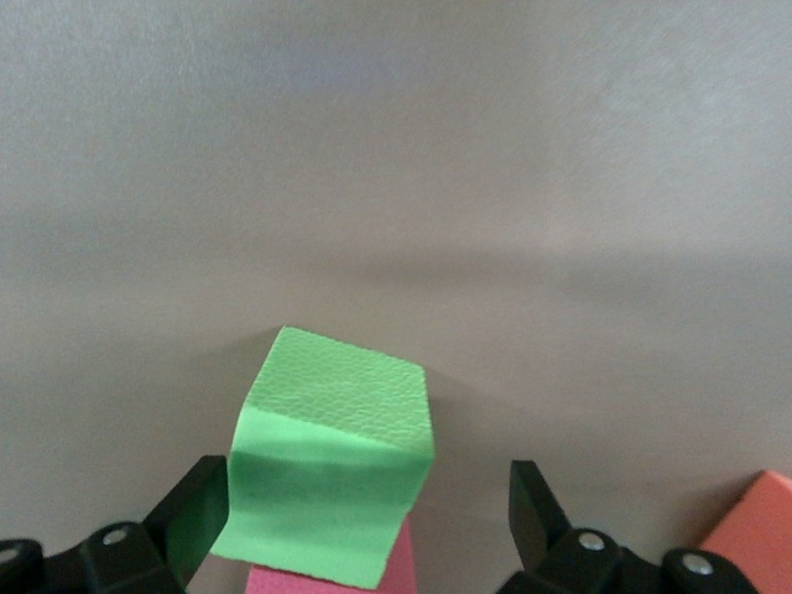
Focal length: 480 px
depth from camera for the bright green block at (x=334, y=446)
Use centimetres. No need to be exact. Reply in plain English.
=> The bright green block at (x=334, y=446) has a depth from the camera of 14 centimetres.
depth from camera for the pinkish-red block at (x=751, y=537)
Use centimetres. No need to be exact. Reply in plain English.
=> The pinkish-red block at (x=751, y=537) has a depth from the camera of 22 centimetres.
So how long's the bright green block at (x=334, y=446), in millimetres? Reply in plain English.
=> The longest side of the bright green block at (x=334, y=446) is approximately 81 millimetres.
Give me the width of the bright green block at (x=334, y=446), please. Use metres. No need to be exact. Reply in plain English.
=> The real-world width of the bright green block at (x=334, y=446) is close to 0.06 metres.
